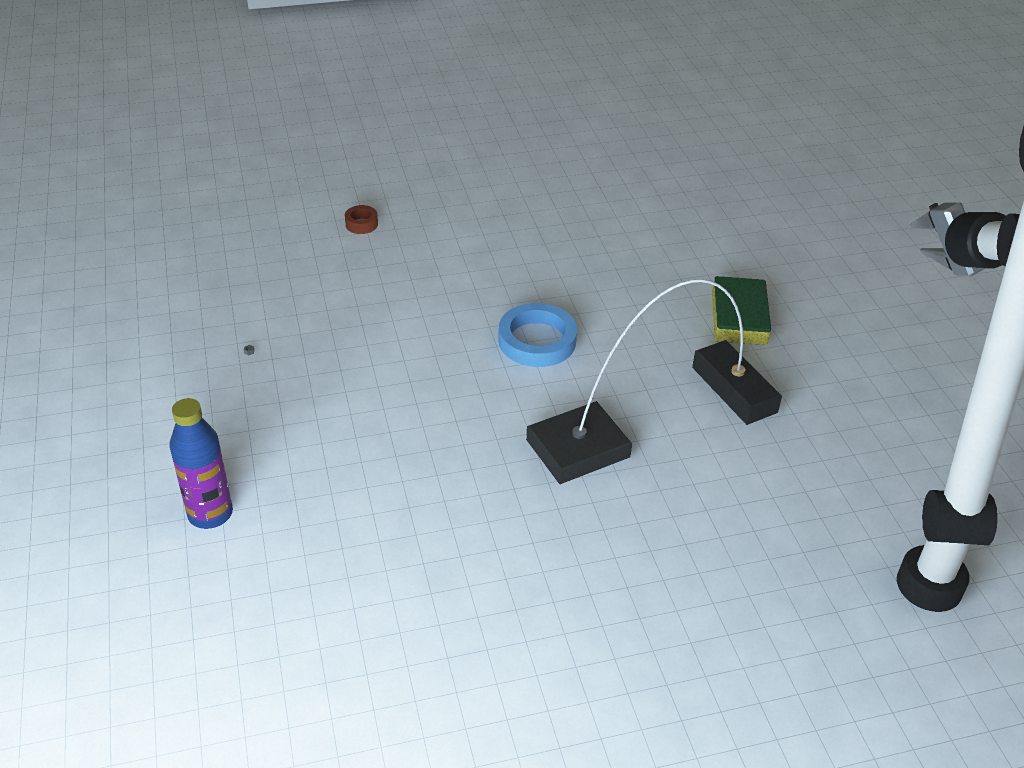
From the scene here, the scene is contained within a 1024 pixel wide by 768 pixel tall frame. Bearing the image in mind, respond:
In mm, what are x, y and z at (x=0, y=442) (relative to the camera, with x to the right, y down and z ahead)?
(-632, 72, 1443)

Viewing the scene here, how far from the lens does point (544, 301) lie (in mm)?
1672

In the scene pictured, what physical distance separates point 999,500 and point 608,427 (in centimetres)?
48.0

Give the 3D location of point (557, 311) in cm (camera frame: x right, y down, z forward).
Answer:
(6.3, -10.0, 161.8)

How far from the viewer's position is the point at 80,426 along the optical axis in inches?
57.75

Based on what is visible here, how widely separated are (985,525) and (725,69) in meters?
1.234

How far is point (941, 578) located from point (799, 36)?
4.484 ft

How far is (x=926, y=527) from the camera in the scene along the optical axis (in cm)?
124.4

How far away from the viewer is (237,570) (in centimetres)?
130.8

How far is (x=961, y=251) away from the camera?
1.306 meters

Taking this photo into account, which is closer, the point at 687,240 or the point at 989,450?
the point at 989,450

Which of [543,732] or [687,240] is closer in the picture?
[543,732]

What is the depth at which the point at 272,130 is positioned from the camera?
199.3cm

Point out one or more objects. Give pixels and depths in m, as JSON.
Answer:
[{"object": "bottle", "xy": [199, 467], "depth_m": 1.282}]

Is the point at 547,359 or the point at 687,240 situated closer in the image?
the point at 547,359

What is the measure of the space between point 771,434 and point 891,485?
0.518ft

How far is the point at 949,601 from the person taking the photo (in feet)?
4.181

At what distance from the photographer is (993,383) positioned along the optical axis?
3.713ft
